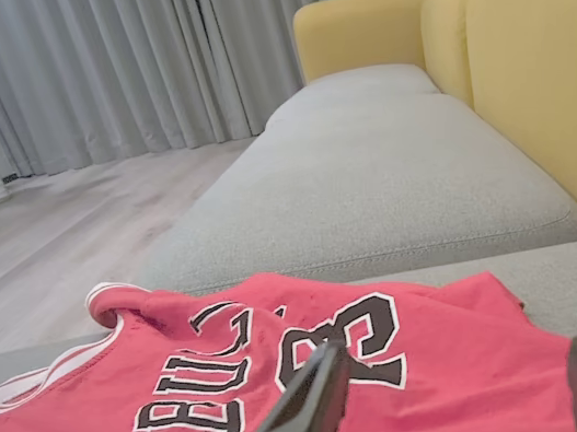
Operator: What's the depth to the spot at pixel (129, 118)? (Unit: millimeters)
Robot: approx. 3863 millimeters
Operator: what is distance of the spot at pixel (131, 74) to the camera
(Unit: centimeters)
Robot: approx. 379.1 centimeters
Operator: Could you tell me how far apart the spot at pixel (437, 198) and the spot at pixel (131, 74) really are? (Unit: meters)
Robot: approx. 3.416 meters
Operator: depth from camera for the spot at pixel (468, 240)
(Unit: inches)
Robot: approx. 22.3 inches
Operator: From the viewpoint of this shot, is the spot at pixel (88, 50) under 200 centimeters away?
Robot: nope
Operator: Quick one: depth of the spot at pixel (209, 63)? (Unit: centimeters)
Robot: approx. 369.6 centimeters
